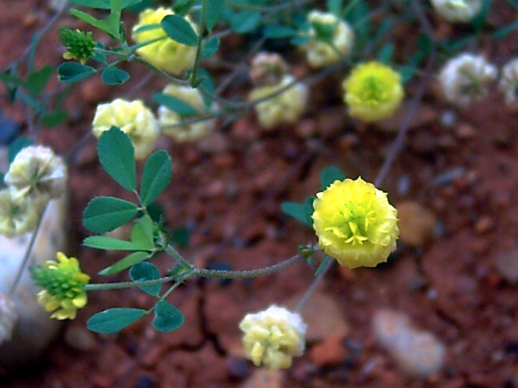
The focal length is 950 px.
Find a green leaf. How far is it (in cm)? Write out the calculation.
Pixel: (114, 243)
Edge pixels: (83, 240), (153, 247)
Apparent span = √((153 − 83)² + (247 − 240)²) = 70 px
Real span ≈ 1.1 cm
Depth = focal length × real span / apparent span = 950 × 1.1 / 70 = 14.9 cm
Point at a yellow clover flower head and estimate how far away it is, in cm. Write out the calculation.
Pixel: (355, 223)
Edge pixels: (328, 186), (383, 261)
Apparent span = √((383 − 328)² + (261 − 186)²) = 93 px
Real span ≈ 1.3 cm
Depth = focal length × real span / apparent span = 950 × 1.3 / 93 = 13.3 cm
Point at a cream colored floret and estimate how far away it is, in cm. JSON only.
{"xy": [273, 336], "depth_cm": 14.9}
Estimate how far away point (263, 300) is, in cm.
21.1
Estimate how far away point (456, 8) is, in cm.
18.7
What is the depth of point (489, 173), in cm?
21.7
